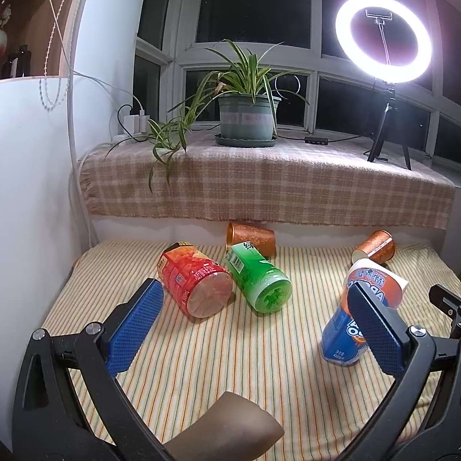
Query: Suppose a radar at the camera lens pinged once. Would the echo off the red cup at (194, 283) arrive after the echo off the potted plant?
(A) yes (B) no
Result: B
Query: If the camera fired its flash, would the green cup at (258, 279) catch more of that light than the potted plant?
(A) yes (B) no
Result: A
